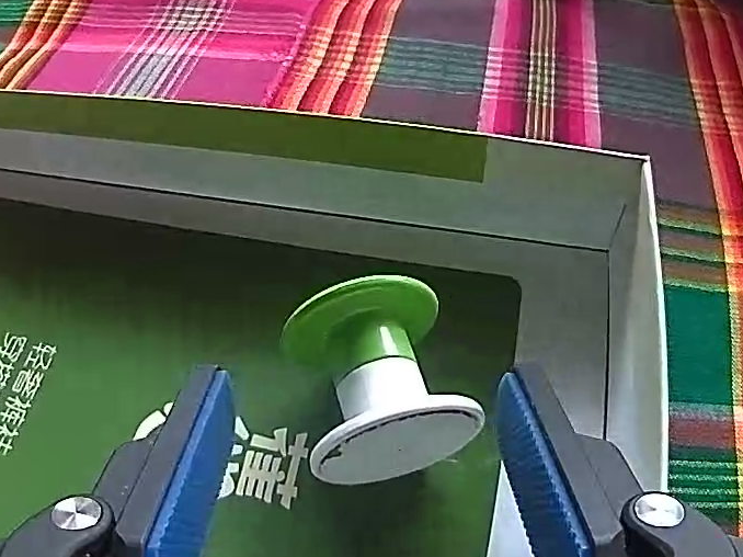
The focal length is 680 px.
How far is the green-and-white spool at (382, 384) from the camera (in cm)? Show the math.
Real size: about 4.0 cm
Edge pixels: (356, 278), (405, 474)
Apparent size = sqrt((405 - 356)^2 + (474 - 278)^2) = 202 px
Depth = focal length * real size / apparent size = 680 * 4.0 / 202 = 13.5 cm
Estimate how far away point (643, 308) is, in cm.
13.0
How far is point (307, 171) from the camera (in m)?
0.17
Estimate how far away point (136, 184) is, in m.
0.19
